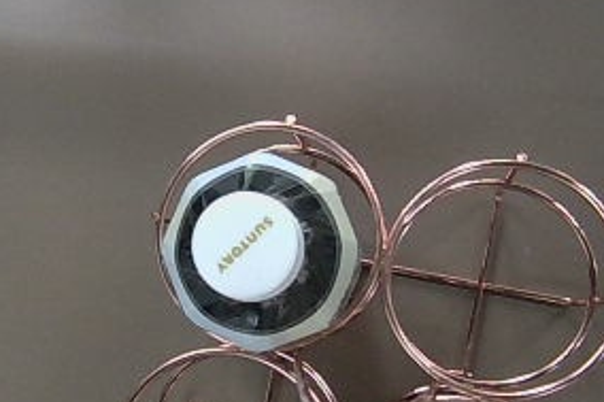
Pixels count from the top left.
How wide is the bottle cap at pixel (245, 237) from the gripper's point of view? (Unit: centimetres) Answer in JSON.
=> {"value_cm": 3.0}
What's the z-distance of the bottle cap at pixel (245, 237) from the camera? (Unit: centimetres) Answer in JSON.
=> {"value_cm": 26.7}
